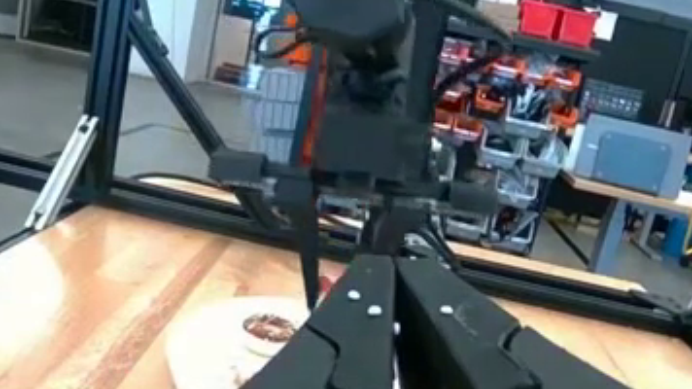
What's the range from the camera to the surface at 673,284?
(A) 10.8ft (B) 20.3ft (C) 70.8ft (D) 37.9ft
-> A
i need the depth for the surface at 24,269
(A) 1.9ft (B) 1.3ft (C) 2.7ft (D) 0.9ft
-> A
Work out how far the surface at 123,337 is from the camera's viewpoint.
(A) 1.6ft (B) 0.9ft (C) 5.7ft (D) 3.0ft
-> A
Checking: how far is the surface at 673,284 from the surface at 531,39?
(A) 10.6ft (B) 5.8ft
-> B
